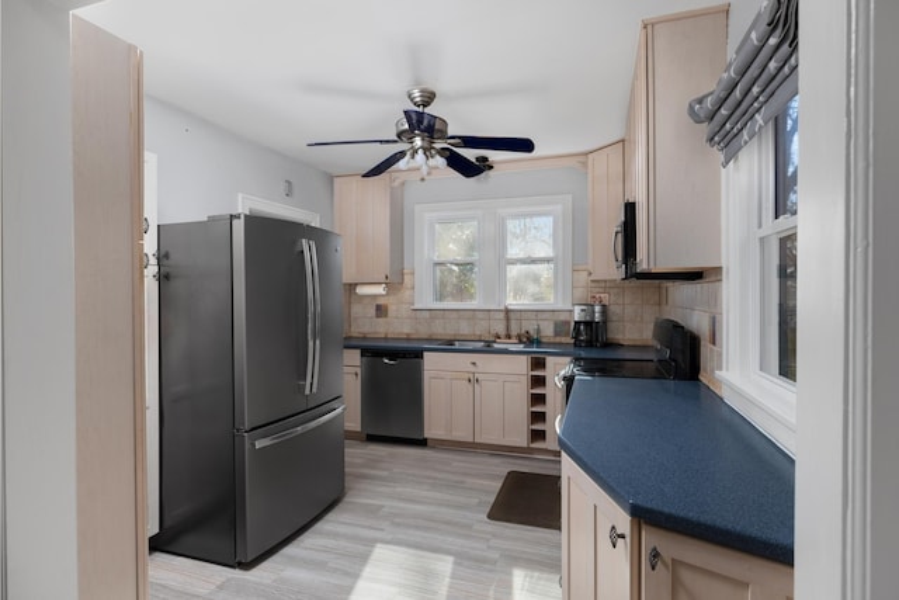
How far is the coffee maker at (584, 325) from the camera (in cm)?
380.7
